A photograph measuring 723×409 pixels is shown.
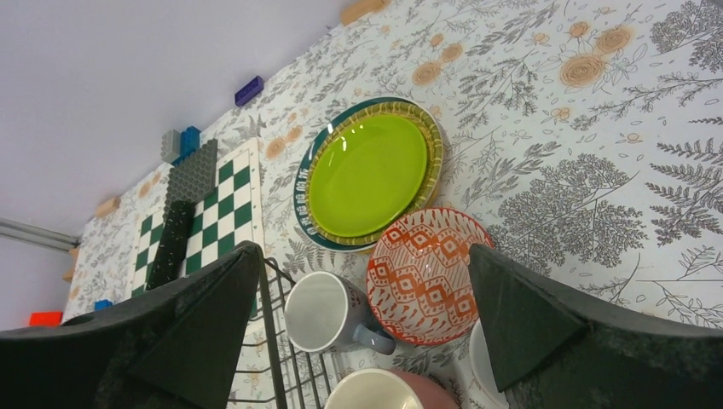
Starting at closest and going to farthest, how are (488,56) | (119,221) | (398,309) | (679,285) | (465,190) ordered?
(679,285) < (398,309) < (465,190) < (488,56) < (119,221)

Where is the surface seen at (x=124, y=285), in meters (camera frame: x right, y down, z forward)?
(-0.445, 0.141, 0.674)

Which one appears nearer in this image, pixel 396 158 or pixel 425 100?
pixel 396 158

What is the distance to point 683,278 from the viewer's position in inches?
10.39

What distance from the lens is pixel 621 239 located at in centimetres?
29.4

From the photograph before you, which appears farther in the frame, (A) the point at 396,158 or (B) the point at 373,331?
(A) the point at 396,158

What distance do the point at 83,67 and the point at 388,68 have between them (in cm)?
50.2

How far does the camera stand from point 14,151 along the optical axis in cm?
68.7

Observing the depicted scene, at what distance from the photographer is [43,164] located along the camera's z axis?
2.378 ft

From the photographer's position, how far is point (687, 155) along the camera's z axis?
291 mm

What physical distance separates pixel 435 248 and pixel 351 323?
111 mm

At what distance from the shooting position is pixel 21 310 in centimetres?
77.6

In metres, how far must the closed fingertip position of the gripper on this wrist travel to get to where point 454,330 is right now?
0.189

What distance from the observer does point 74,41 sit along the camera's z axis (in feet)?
1.851

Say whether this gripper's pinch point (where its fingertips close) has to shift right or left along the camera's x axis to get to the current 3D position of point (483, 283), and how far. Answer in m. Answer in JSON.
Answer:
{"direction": "right", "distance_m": 0.044}

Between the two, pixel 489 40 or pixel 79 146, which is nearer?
pixel 489 40

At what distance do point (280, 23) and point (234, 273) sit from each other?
612mm

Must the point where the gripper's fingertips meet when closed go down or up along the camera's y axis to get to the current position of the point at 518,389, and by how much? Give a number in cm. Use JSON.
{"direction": "down", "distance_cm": 3.3}

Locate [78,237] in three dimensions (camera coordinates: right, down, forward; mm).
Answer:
(-718, 72, 914)

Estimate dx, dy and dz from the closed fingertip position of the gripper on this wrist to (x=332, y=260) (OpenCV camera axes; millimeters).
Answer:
(-38, 43, 290)

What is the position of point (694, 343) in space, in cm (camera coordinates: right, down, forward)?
(4.3, 1.8, 4.8)

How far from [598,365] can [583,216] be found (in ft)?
0.942

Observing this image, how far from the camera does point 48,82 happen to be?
0.603m

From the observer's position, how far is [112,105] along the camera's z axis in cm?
66.4

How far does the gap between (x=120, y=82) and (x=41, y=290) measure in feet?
1.772

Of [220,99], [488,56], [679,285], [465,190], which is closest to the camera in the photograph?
[679,285]

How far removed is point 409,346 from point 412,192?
148 mm
